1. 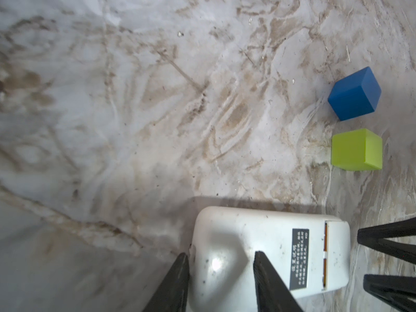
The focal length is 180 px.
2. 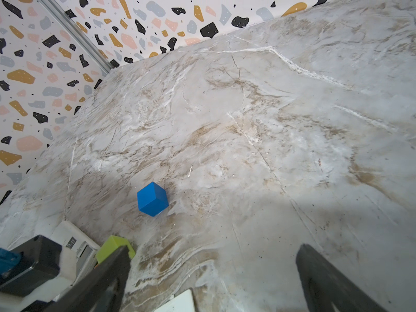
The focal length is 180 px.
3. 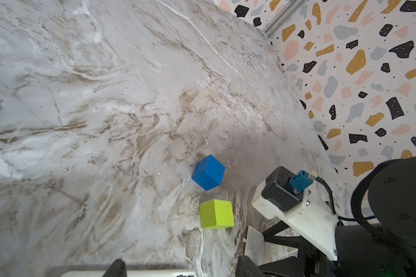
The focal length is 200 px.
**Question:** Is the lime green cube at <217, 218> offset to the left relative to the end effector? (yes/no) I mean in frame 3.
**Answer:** no

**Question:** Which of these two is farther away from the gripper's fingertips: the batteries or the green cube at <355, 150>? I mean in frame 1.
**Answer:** the green cube

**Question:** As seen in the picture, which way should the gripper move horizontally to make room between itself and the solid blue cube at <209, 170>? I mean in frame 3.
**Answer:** left

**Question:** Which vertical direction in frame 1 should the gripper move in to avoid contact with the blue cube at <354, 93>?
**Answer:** down

